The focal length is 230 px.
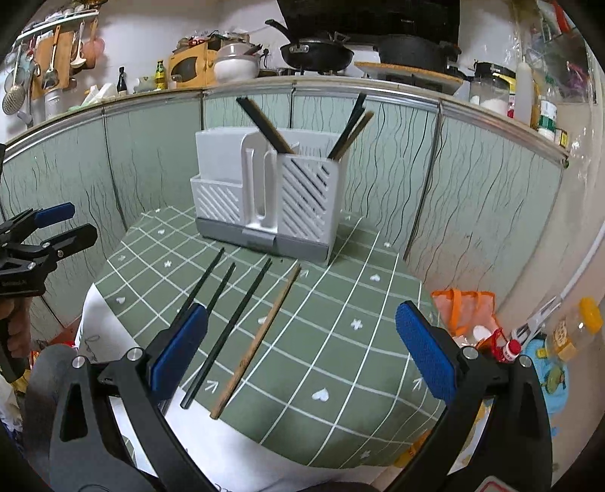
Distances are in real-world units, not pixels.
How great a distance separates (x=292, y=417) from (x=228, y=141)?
0.356m

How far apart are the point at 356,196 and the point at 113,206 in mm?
855

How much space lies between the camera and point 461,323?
1.689 ft

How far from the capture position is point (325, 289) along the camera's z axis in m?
0.314

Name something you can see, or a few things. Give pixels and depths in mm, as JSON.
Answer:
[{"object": "green checked tablecloth", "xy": [340, 341], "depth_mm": 246}, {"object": "white slotted utensil holder", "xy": [267, 197], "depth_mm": 324}]

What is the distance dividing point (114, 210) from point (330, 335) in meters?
0.841

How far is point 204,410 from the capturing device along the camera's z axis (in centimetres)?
16.6

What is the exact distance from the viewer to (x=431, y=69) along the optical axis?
553 millimetres

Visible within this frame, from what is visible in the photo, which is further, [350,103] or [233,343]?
[350,103]

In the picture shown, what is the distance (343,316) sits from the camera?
0.276 meters

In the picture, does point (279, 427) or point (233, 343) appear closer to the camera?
point (279, 427)

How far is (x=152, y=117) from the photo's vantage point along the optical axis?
0.646m

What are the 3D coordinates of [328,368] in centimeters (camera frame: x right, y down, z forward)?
(2.9, 13.2, 21.7)

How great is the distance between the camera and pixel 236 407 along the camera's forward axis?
6.88 inches

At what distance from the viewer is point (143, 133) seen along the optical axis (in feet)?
2.105

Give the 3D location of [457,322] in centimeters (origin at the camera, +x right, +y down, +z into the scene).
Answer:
(43.1, 21.9, 50.3)

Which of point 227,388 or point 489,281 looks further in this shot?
point 489,281

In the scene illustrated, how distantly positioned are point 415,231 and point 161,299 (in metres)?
0.669
